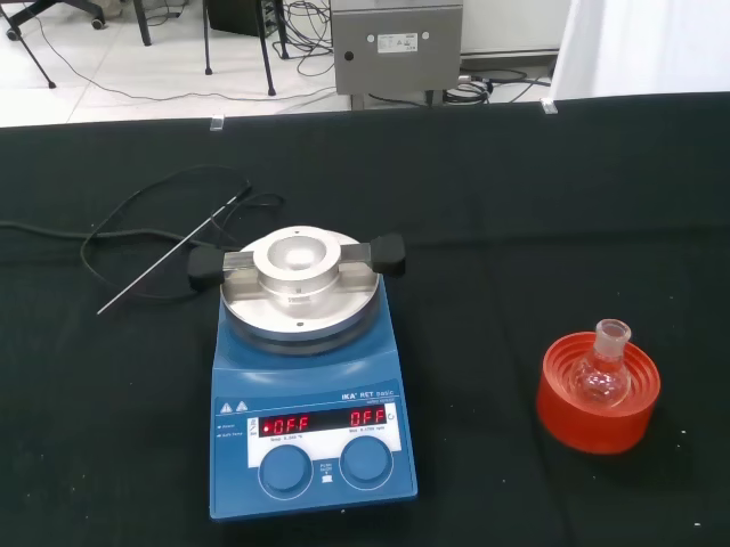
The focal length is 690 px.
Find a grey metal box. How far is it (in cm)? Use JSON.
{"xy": [396, 46], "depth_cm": 229.3}
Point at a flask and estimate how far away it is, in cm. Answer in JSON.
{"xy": [603, 370], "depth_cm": 57.6}
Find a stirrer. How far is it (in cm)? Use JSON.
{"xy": [309, 385], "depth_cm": 57.5}
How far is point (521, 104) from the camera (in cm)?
106.7
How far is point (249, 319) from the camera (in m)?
0.59
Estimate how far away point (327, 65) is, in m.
3.03
